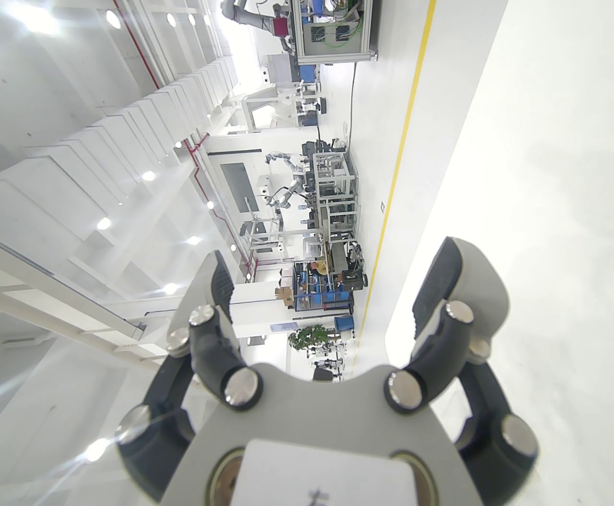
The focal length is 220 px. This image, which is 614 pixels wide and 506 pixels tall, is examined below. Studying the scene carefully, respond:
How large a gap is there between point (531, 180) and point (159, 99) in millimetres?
5447

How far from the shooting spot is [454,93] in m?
1.328

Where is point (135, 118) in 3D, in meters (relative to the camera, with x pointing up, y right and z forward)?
(1.948, -3.142, 3.526)

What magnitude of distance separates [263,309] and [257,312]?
15.1 centimetres

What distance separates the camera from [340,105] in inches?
177.79

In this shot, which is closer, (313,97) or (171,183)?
(171,183)

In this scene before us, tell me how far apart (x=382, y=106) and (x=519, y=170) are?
271.2cm

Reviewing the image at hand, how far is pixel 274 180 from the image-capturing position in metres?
6.436

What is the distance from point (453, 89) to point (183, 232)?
606.7 cm

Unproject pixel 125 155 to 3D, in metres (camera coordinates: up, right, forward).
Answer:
(1.308, -3.219, 3.447)

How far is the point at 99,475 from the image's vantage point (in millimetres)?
3311

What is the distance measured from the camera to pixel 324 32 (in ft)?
7.624

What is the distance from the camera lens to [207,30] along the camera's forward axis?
207.24 inches

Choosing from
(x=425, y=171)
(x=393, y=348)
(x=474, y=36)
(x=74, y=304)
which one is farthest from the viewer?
(x=74, y=304)

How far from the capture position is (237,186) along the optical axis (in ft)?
21.774

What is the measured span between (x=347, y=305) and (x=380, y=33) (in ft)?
16.641

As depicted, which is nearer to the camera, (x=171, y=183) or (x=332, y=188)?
(x=332, y=188)

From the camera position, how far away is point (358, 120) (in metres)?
3.539

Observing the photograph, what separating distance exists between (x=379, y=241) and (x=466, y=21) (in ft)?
7.655

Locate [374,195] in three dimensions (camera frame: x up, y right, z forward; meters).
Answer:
(0.596, 0.721, 3.121)

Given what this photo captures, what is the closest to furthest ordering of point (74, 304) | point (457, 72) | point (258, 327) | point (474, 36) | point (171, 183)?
point (474, 36)
point (457, 72)
point (74, 304)
point (171, 183)
point (258, 327)

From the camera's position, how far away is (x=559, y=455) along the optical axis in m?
0.213
